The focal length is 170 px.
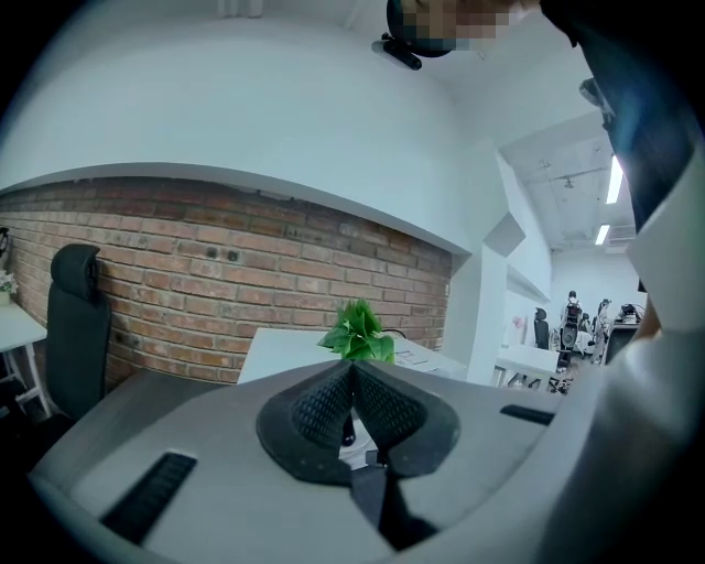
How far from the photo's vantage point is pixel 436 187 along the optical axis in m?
0.675

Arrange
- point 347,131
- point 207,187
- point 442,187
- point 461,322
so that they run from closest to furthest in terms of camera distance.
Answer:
point 207,187 < point 347,131 < point 442,187 < point 461,322

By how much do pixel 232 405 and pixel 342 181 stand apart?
21.91 inches

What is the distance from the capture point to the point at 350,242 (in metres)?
0.640

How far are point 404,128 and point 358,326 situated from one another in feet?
2.951

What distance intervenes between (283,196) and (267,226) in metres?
0.122

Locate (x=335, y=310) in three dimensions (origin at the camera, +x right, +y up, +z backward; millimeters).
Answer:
(-61, -114, -612)

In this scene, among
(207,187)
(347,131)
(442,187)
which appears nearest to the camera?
(207,187)

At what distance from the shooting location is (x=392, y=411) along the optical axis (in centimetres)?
6.8

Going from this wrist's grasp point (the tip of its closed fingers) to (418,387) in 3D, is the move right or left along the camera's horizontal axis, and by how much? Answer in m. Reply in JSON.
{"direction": "right", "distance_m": 0.025}

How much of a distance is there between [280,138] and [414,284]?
0.803 m

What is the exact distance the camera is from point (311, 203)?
1.864ft

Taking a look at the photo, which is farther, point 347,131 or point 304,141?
point 347,131

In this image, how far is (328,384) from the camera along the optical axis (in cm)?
8.0

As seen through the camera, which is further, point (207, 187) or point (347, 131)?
point (347, 131)

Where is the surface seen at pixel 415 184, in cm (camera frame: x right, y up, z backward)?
(26.7, 39.8, -61.2)

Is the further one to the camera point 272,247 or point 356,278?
point 356,278

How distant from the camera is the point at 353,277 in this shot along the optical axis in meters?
0.644

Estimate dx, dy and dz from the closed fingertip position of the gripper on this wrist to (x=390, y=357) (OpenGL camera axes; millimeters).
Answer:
(62, -88, -171)

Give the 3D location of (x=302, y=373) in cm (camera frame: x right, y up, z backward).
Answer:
(-2.8, -5.4, -8.6)

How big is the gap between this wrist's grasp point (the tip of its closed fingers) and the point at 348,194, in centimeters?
49.1

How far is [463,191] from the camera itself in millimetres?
792

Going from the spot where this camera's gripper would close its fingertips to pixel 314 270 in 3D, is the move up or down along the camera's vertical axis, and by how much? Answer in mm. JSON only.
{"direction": "up", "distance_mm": 87}

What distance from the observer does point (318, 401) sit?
0.232 feet

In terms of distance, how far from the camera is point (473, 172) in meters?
0.794

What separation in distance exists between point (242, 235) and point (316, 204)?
0.281 metres

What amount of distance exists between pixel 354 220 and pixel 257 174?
1.264ft
